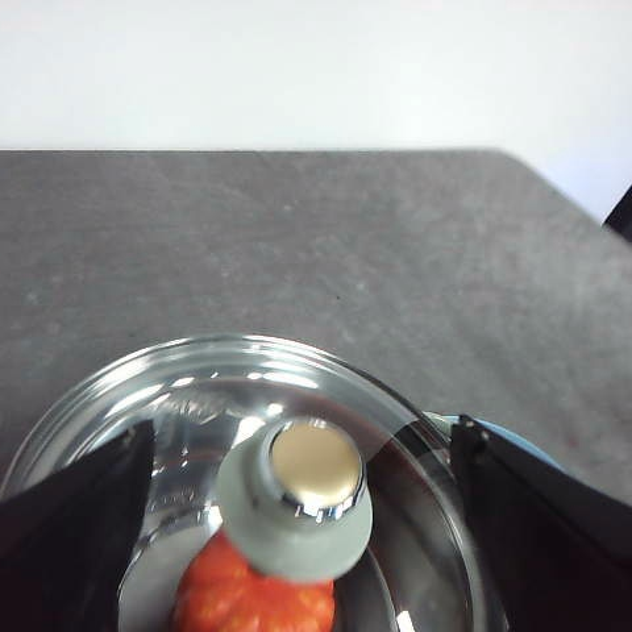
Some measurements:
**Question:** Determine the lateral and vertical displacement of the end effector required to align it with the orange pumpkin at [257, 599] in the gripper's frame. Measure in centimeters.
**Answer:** You'd move 2.1 cm left and 14.0 cm down.

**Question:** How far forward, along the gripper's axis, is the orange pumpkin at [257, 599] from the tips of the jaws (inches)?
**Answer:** Still 3.6 in.

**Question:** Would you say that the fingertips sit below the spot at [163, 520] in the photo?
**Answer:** No.

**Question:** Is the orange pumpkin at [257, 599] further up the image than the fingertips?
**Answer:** No.

